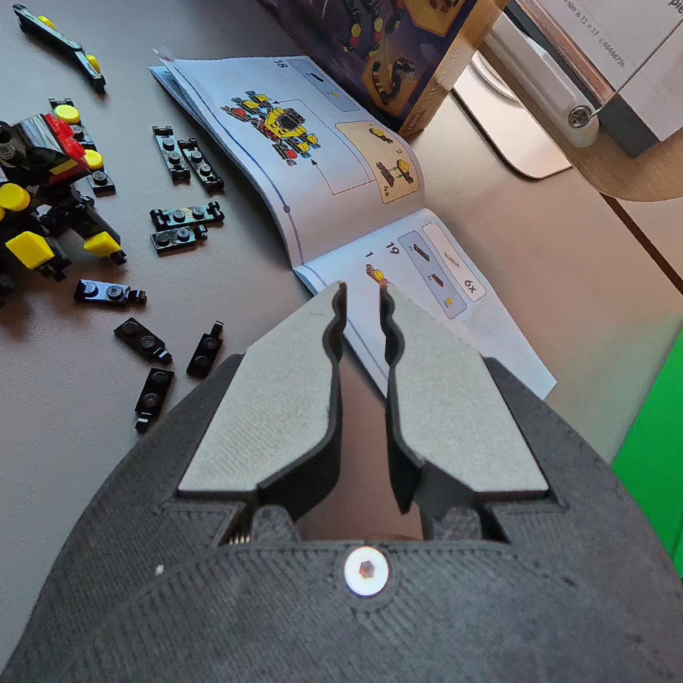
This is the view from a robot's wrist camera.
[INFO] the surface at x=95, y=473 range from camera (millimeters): 126
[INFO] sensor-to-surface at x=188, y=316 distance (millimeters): 152
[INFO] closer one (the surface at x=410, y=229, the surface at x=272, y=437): surface at x=272, y=437
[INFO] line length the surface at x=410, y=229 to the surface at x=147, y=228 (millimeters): 133
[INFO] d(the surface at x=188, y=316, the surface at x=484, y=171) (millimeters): 235
